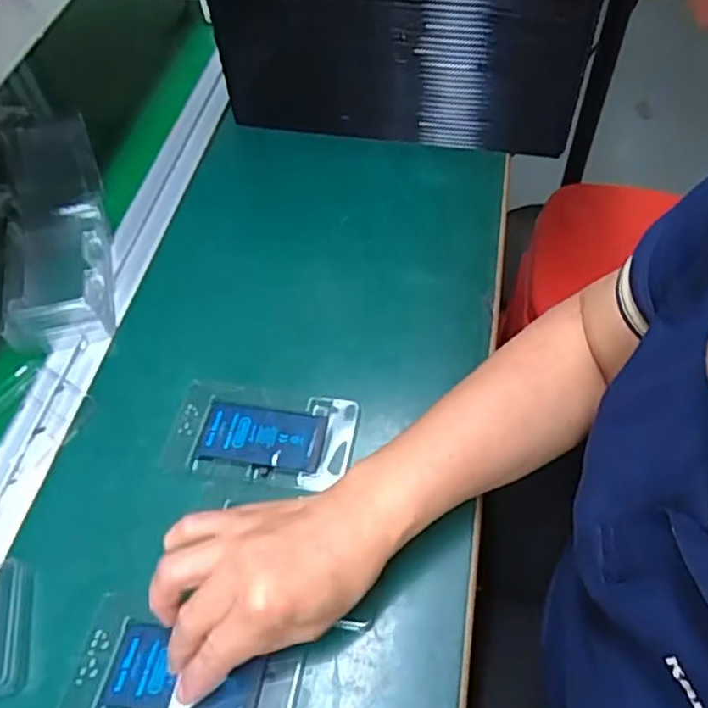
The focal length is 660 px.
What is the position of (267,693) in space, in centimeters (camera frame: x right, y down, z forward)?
(-4.8, 19.3, 39.6)

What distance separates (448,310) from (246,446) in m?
0.194

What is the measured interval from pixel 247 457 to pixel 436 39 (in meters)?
0.383

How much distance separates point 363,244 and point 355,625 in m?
0.317

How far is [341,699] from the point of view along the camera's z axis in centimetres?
39.4

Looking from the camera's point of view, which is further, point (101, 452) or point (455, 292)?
point (455, 292)

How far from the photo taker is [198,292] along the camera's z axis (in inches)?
22.00

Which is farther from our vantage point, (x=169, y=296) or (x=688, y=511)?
(x=169, y=296)

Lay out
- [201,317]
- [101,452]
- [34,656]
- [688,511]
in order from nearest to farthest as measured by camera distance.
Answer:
[688,511]
[34,656]
[101,452]
[201,317]

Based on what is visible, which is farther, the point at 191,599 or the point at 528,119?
the point at 528,119

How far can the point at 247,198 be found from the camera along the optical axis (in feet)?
2.021

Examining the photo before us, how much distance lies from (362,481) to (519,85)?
39.9 cm

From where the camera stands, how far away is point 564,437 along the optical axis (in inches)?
16.81

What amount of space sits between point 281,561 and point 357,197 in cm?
36.3

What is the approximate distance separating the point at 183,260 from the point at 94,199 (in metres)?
0.116

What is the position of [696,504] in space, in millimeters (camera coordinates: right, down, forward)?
(136, 59, 253)

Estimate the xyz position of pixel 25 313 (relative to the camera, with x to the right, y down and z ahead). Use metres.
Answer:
(-0.249, -0.033, 0.530)

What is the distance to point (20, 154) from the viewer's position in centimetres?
64.4

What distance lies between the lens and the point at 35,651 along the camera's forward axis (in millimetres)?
415

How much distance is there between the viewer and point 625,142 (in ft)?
5.571

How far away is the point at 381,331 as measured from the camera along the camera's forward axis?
21.10 inches

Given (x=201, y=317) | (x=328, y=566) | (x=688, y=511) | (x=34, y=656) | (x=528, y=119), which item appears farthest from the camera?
(x=528, y=119)

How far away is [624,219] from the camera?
0.909m
